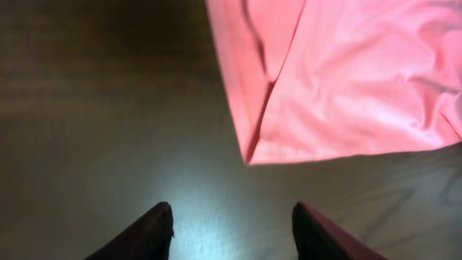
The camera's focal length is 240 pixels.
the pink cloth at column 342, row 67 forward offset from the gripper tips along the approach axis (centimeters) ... 16.9
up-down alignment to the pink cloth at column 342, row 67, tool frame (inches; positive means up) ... 1.0
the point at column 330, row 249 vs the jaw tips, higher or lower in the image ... lower
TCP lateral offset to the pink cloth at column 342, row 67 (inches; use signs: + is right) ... 4.4
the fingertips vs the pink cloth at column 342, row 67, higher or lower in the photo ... lower
